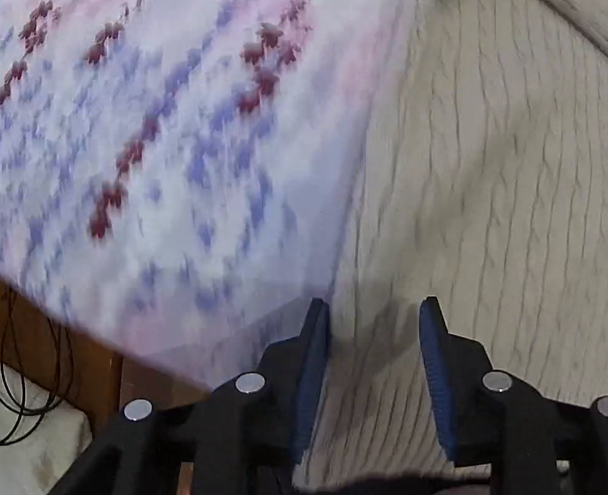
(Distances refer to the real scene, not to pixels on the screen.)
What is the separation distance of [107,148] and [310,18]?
10.2 centimetres

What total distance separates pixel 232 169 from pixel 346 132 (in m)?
0.047

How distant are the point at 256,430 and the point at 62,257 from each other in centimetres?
10.2

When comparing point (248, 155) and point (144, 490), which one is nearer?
point (144, 490)

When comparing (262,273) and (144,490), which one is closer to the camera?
(144,490)

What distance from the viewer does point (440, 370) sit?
0.282 feet

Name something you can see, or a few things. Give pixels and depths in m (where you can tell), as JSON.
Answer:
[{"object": "floral lavender-print bedsheet", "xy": [132, 60], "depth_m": 0.135}, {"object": "white cushion", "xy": [39, 456]}]

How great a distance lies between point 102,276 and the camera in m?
0.130

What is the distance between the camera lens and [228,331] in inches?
5.41

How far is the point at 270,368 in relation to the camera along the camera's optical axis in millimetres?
92

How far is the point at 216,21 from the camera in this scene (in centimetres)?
14.3

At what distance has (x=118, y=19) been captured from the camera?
13.4 centimetres

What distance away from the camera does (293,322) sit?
140 millimetres

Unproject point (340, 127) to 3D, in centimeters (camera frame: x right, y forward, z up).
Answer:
(1.4, 14.6, 4.8)

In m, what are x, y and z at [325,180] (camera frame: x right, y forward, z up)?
(0.008, 0.144, 0.025)

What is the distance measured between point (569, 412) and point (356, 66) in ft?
0.484

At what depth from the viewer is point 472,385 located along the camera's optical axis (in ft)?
0.258
